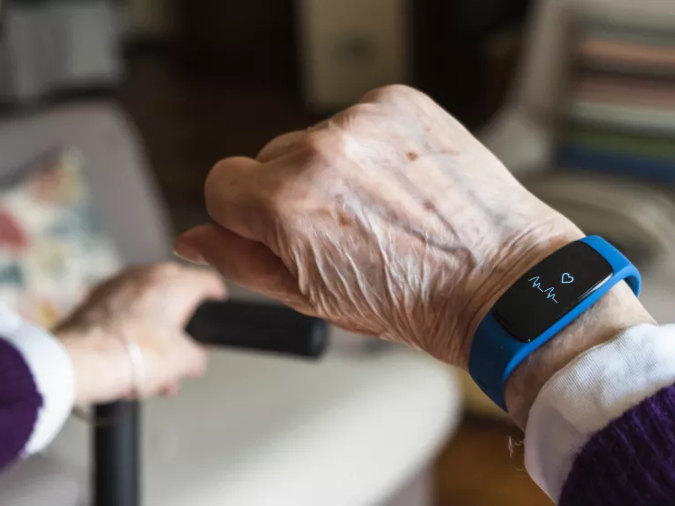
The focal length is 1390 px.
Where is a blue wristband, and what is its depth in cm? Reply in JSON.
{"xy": [514, 350], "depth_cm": 45.7}
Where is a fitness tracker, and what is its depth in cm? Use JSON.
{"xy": [543, 308], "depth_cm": 45.9}
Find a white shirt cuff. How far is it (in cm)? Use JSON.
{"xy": [607, 392], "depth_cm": 43.6}
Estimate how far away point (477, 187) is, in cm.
49.6
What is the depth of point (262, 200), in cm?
47.7
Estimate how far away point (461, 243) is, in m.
0.496
